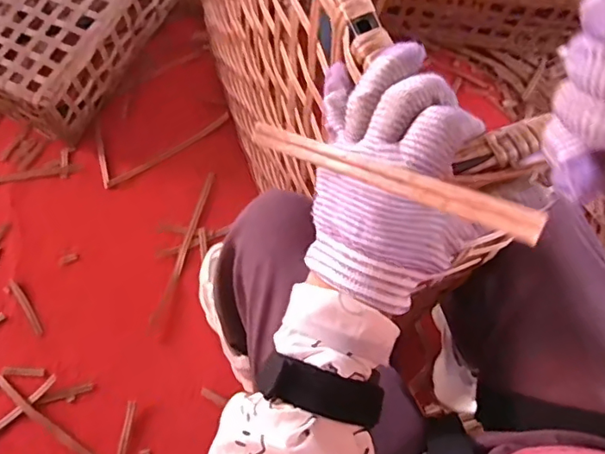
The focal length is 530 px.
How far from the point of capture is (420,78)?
0.258 meters

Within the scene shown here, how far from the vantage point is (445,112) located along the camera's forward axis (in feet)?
0.808

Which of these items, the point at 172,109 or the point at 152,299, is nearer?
the point at 152,299

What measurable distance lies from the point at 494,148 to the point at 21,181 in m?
0.891

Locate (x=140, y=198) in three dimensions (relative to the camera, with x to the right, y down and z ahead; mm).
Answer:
(-284, -49, 929)

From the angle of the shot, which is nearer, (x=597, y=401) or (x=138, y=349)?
(x=597, y=401)

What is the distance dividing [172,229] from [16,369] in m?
0.315

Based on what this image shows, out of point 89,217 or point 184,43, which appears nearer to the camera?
point 89,217

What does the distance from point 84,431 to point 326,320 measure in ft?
2.166

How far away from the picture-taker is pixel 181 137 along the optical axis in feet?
3.242

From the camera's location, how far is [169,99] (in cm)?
101.6

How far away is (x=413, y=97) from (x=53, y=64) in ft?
2.596

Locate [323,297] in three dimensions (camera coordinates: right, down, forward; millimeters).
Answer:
(11, 36, 269)

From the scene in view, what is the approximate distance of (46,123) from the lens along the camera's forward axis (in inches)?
34.49

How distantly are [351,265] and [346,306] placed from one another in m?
0.021

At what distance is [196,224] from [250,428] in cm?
68.1

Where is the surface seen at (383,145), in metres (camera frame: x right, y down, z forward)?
(0.039, -0.039, 0.254)

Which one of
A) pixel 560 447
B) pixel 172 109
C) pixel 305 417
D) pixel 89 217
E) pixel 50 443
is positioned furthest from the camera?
pixel 172 109

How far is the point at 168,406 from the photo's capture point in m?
0.805

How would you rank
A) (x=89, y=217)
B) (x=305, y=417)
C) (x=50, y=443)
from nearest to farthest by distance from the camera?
(x=305, y=417) < (x=50, y=443) < (x=89, y=217)

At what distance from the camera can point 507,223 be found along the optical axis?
21.2 centimetres

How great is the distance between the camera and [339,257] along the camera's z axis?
0.276 m

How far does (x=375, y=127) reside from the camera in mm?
256
